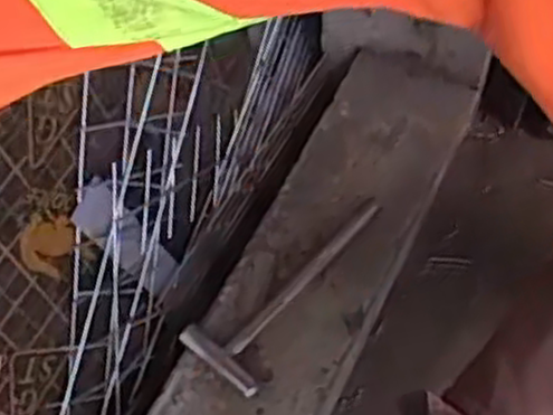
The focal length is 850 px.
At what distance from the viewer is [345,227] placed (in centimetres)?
88.1

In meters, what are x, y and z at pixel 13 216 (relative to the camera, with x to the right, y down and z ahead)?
(-0.218, 0.007, 0.721)

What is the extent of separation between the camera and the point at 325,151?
0.934 meters

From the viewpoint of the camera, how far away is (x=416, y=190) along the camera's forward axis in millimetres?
928

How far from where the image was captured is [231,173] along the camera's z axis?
0.958 meters

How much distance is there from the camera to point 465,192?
100.7cm

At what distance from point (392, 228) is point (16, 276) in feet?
1.263

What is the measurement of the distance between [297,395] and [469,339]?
8.84 inches

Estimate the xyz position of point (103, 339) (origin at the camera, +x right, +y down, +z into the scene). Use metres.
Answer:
(-0.172, 0.132, 0.859)

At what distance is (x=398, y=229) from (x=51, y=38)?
0.656 meters

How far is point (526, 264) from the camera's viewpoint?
967 mm

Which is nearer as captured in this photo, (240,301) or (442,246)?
(240,301)

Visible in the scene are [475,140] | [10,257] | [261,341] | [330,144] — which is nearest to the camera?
[10,257]

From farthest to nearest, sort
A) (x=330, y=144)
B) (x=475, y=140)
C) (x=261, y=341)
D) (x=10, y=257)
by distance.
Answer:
(x=475, y=140) → (x=330, y=144) → (x=261, y=341) → (x=10, y=257)

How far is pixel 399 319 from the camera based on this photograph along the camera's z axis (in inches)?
37.12

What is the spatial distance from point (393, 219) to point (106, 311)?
0.311 metres

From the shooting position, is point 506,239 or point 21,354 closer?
point 21,354

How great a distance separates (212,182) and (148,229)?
0.127 metres

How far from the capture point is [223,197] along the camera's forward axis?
3.153 ft

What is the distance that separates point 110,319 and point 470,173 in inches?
18.08

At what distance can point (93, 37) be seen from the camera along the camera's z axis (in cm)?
28.9

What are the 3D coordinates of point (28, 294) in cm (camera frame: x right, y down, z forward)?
(-21.8, 7.7, 76.2)

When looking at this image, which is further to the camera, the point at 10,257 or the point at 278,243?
the point at 278,243
